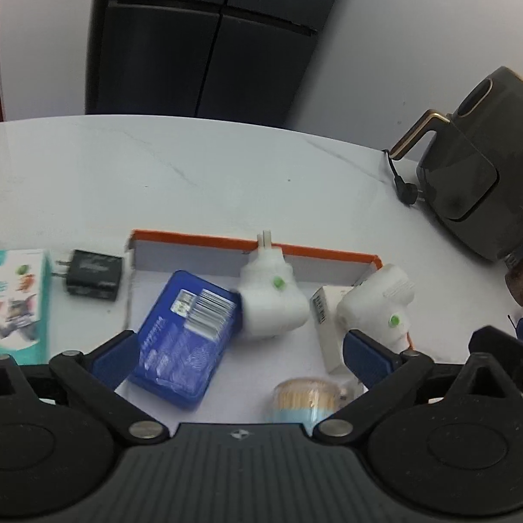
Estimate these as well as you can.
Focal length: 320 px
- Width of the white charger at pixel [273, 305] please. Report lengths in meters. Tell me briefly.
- Something like 0.044 m.
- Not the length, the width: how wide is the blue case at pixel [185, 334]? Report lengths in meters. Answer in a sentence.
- It measures about 0.057 m.
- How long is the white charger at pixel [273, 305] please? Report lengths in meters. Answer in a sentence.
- I'd say 0.089 m.
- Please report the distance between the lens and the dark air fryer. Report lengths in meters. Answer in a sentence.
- It's about 0.348 m away.
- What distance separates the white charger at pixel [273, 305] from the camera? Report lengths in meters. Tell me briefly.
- 0.237 m from the camera.
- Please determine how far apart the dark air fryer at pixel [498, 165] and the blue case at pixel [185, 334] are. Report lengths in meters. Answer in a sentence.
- That's roughly 0.475 m.
